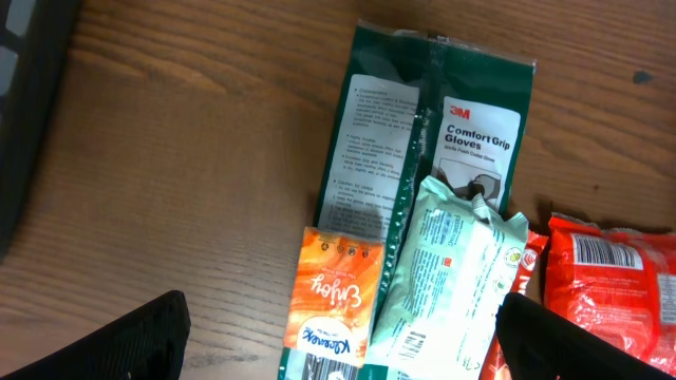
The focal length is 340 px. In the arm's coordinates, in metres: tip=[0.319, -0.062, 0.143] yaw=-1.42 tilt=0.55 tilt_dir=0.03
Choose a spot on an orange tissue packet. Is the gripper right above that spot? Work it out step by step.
Orange tissue packet: at (339, 272)
Where the gripper would land: (325, 263)
Offset right in the picture ~ 0.008 m
Offset up in the picture ~ -0.005 m
Picture right, in the arm's axes = (cos(yaw), sin(yaw)) = (cos(-1.42), sin(-1.42)) = (0.150, -0.989)
Picture up, in the arm's axes = (-sin(yaw), cos(yaw)) = (0.989, 0.150)
Move = offset right * picture right + offset up * picture up = 0.008 * (0.150, -0.989) + (-0.005) * (0.989, 0.150) = (-0.004, -0.009) m
Goal = tip + move = (0.319, -0.062) + (-0.004, -0.009) = (0.315, -0.071) m
Distance to move = sqrt((-0.004)**2 + (-0.009)**2) = 0.010 m
Lined up (within 0.02 m)? 0.010 < 0.02, so yes
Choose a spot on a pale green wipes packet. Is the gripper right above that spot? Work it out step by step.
Pale green wipes packet: at (463, 247)
Where the gripper would land: (325, 263)
Offset right in the picture ~ 0.086 m
Offset up in the picture ~ 0.009 m
Picture right, in the arm's axes = (cos(yaw), sin(yaw)) = (cos(-1.42), sin(-1.42)) = (0.150, -0.989)
Picture up, in the arm's axes = (-sin(yaw), cos(yaw)) = (0.989, 0.150)
Move = offset right * picture right + offset up * picture up = 0.086 * (0.150, -0.989) + 0.009 * (0.989, 0.150) = (0.022, -0.084) m
Goal = tip + move = (0.319, -0.062) + (0.022, -0.084) = (0.341, -0.146) m
Distance to move = sqrt(0.022**2 + (-0.084)**2) = 0.087 m
Lined up (within 0.02 m)? 0.087 >= 0.02, so no
